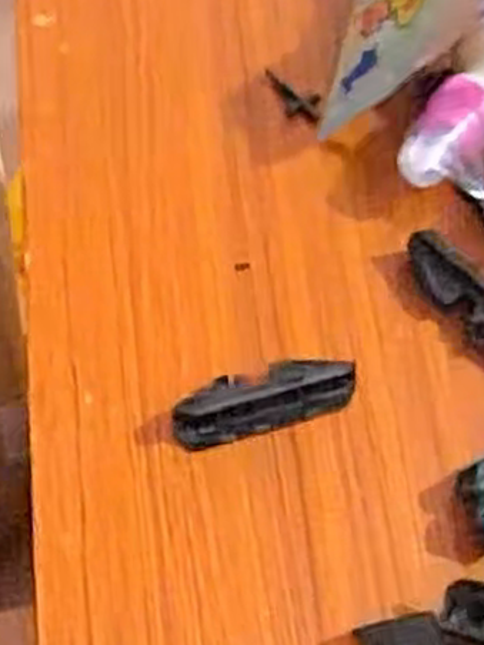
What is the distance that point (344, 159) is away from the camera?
1.600 ft

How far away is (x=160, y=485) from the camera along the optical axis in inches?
15.83

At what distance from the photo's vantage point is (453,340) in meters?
0.436

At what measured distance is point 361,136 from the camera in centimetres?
49.3

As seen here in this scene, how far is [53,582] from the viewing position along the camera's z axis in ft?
1.254

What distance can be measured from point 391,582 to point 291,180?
0.612ft

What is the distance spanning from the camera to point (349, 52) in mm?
481

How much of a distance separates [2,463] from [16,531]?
6.4 centimetres

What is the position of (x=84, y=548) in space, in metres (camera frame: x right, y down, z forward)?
(-0.058, 0.083, 0.390)

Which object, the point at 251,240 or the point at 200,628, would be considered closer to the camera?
the point at 200,628

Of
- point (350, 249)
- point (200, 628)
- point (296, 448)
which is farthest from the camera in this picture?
point (350, 249)

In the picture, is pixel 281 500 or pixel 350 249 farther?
pixel 350 249

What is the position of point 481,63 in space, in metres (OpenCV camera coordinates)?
(0.105, -0.113, 0.473)

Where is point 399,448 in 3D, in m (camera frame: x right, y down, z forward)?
(0.061, 0.049, 0.413)

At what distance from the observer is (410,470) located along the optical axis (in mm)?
409

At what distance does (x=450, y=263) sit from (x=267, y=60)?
144 millimetres

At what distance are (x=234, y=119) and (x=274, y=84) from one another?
0.092 ft

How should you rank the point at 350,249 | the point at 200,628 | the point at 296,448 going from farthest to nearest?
the point at 350,249, the point at 296,448, the point at 200,628

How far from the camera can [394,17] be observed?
0.459 metres

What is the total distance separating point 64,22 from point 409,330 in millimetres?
229

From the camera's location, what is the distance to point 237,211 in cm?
46.6

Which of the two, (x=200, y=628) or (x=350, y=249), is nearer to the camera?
(x=200, y=628)

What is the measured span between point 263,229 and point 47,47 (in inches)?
5.80
